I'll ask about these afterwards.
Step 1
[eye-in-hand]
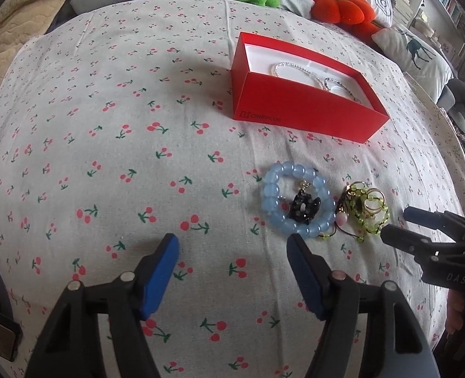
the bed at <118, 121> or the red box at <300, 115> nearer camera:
the bed
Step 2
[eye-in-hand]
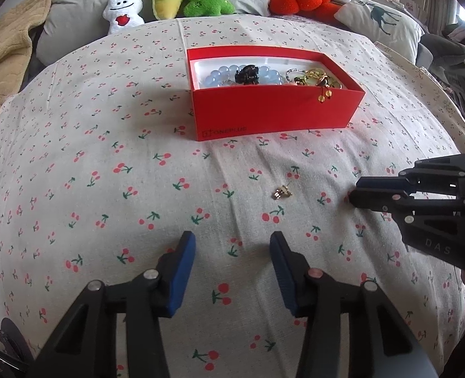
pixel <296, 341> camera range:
8.6 centimetres
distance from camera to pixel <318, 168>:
16.2 centimetres
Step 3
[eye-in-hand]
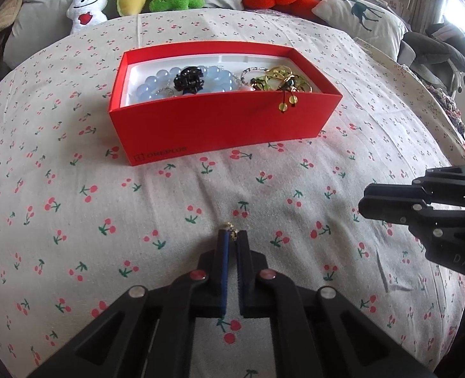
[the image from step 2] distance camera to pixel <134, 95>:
20.6 centimetres
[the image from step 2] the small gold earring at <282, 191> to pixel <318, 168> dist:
4.5 centimetres
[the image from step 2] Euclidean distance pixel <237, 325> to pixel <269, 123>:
16.6 centimetres
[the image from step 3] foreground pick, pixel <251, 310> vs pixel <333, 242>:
pixel <251, 310>
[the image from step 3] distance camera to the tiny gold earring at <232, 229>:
12.1 centimetres
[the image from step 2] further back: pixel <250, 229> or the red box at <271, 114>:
the red box at <271, 114>
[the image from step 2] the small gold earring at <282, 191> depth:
15.0 centimetres
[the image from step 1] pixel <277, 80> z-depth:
13.7 centimetres
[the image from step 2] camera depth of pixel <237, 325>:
9.4 centimetres
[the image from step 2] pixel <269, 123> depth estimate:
17.7 centimetres
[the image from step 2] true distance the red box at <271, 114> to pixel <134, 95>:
17.2 centimetres
